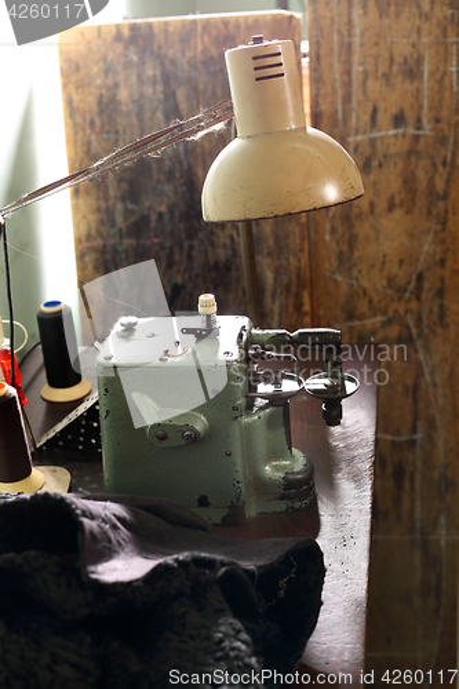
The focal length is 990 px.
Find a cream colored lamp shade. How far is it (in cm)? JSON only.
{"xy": [274, 144], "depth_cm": 99.7}
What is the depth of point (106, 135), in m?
1.48
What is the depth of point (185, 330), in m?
1.14
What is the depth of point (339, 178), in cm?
100.0
